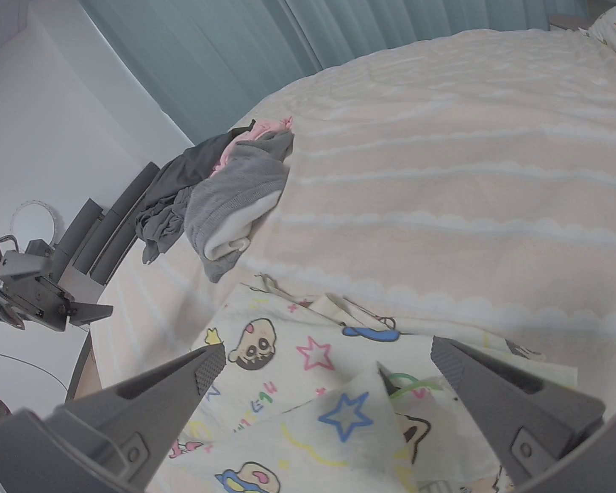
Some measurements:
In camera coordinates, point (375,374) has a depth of 10.4 centimeters.
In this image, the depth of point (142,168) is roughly 177.3 centimeters.
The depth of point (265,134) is 45.7 centimeters.
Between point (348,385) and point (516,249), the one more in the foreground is point (348,385).
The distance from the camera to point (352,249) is 21.3 centimeters.
